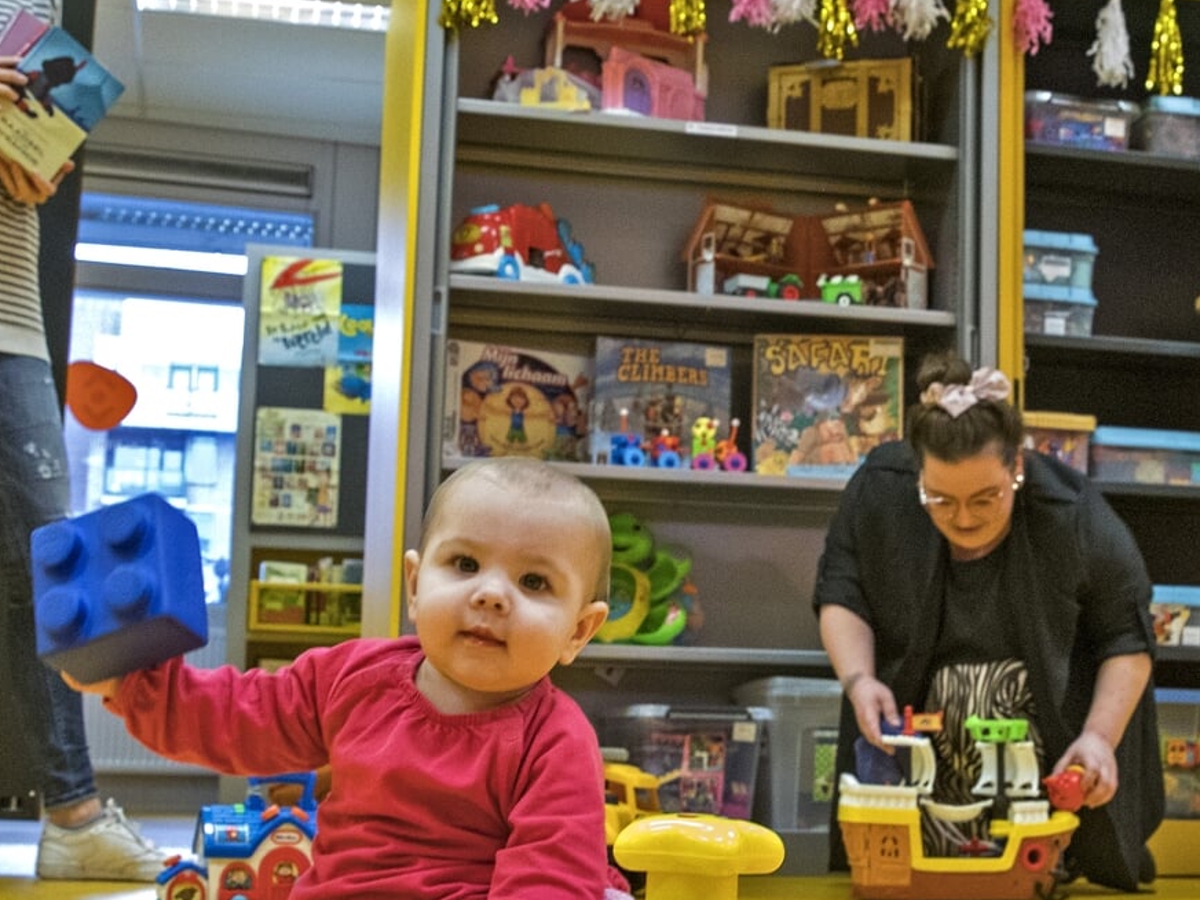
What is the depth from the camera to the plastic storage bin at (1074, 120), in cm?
432.8
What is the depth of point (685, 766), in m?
3.951
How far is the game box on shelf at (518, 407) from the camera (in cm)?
410.9
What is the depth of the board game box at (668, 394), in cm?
414.1
